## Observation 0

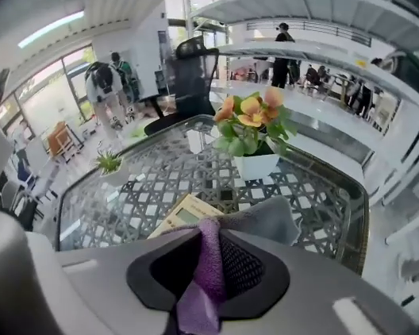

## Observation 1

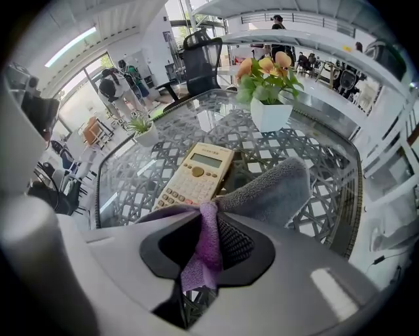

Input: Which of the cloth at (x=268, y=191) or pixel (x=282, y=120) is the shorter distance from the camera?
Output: the cloth at (x=268, y=191)
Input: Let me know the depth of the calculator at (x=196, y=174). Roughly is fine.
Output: 15cm
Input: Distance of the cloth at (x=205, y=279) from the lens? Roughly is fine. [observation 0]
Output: 7cm
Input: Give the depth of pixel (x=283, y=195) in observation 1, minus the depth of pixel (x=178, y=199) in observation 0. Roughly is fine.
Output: -12cm
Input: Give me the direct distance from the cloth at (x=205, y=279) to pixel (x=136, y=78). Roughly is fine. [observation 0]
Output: 433cm
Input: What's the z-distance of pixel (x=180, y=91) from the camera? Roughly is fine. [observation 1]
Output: 226cm
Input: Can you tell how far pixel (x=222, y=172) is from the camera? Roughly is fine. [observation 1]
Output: 14cm
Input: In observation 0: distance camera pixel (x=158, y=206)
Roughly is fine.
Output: 22cm
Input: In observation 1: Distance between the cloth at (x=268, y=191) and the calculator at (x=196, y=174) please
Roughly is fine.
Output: 10cm
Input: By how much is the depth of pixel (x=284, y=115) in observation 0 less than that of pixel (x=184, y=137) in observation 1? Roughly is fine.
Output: 10cm
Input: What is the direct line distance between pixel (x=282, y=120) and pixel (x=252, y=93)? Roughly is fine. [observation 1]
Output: 9cm
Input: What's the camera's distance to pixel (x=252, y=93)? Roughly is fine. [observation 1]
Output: 14cm
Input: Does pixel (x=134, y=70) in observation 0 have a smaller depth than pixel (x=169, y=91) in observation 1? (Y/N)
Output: N
